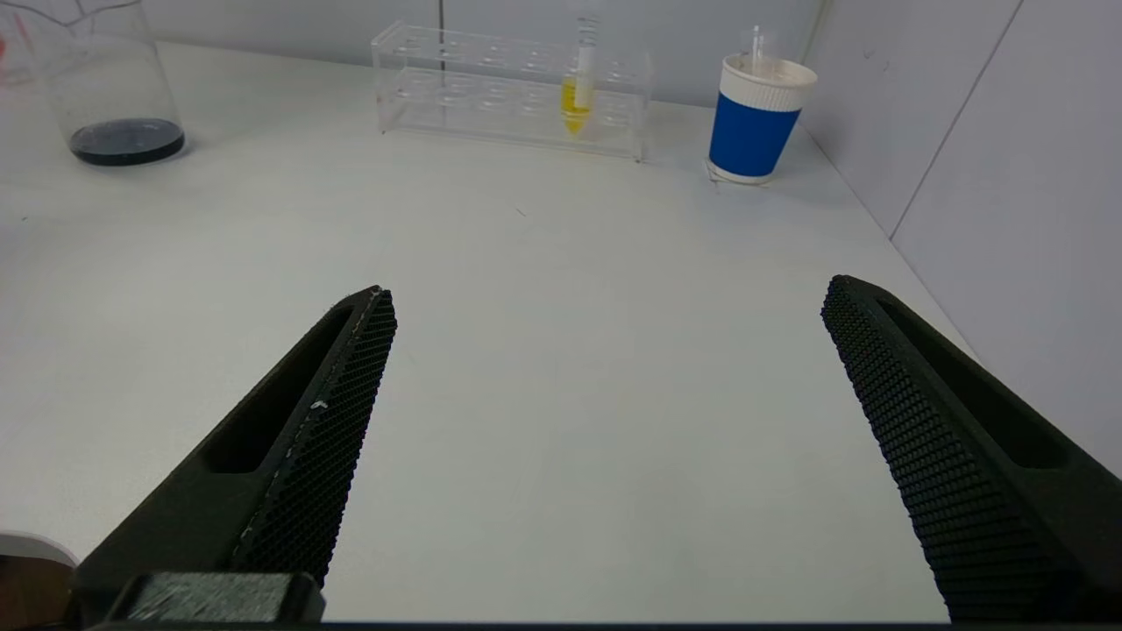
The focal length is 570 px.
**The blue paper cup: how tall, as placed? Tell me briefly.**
Its top is 0.089 meters up.

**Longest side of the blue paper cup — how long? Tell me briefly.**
It comes to about 0.104 meters.

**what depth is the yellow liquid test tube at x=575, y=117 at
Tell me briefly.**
Looks like 0.504 meters.

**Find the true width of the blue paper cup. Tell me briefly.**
About 0.063 meters.

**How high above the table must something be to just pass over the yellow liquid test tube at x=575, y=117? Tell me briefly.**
Its top is 0.053 meters up.

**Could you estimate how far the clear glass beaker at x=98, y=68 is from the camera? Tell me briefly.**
0.374 meters or so.

